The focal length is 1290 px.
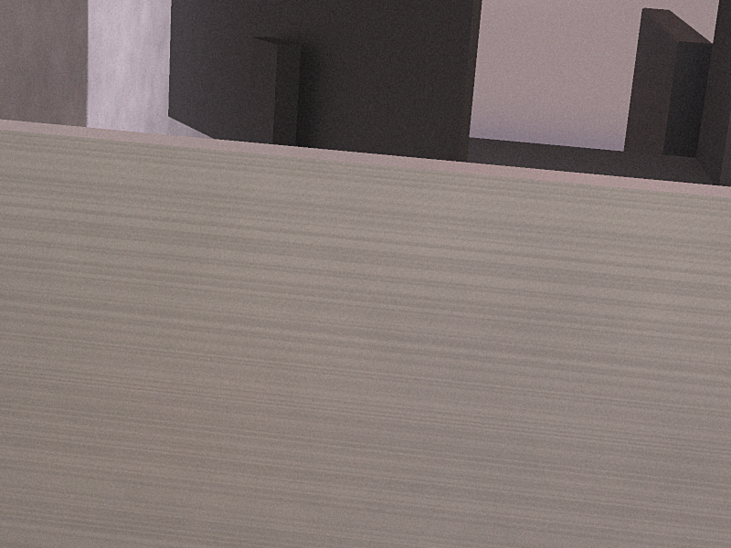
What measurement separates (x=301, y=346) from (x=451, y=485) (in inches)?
3.27

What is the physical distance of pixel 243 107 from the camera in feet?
4.427

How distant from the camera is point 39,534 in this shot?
551 mm

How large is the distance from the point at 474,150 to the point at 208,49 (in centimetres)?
91.2

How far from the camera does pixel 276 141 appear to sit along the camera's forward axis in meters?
1.241

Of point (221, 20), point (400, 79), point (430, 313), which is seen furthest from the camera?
point (221, 20)

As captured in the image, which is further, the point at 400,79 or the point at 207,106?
the point at 207,106

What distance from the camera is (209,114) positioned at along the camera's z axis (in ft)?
4.677

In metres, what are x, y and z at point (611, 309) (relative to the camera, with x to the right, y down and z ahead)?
(0.094, 0.013, 0.495)

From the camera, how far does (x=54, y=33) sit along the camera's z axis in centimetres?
139.1

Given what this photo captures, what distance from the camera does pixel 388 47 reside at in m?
1.094

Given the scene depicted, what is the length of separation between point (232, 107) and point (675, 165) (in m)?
1.103

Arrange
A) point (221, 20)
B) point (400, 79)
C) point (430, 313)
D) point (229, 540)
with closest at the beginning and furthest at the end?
point (430, 313) → point (229, 540) → point (400, 79) → point (221, 20)

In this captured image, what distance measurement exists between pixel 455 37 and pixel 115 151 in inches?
21.74

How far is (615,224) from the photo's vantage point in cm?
48.5

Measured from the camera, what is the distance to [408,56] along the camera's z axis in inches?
42.05

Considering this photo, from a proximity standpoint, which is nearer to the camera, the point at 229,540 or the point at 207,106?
the point at 229,540

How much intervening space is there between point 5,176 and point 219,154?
87mm

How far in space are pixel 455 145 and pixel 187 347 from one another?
1.765 ft

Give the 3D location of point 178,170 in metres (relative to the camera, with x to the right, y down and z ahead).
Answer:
(-0.072, -0.040, 0.499)

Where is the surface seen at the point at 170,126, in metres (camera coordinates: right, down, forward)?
(-0.290, -0.219, 1.925)

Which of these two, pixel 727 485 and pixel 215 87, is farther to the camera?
pixel 215 87

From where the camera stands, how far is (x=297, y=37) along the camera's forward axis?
1.233 meters
